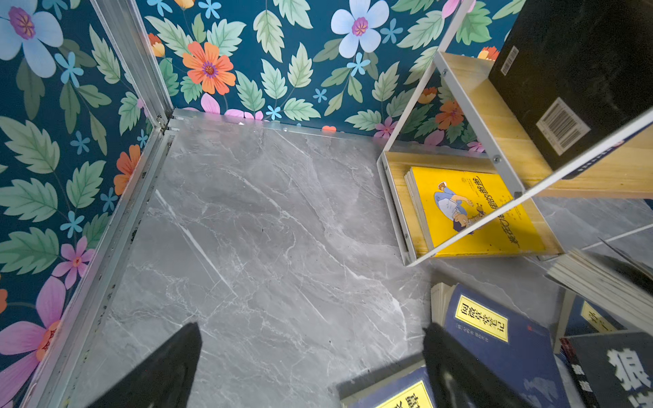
(1) So to get the dark book at x=572, y=71 to the yellow label at x=472, y=313, are we moving it closer to the camera or farther from the camera?
Solution: farther
(2) what sideways direction should the dark book at x=572, y=71 move in to be centred in the image horizontally?
Solution: left
(3) are the fingers sitting to the right of the yellow book at x=454, y=196? Reply YES or NO.
Solution: NO
(4) Tell me whether the yellow book at x=454, y=196 has to head closer to the camera or farther from the camera to reach the dark book at x=572, y=71.
Solution: closer
(5) In screen terms, is the yellow book at x=454, y=196 up or down from the yellow label at x=472, y=313?
Solution: up
(6) In this photo, which way must the dark book at x=572, y=71 travel vertically to reach the yellow book at x=454, y=196: up or down?
Solution: down
(7) If I jog the gripper right, will it be heading away from the yellow label at x=472, y=313? Reply YES or NO.
Solution: NO
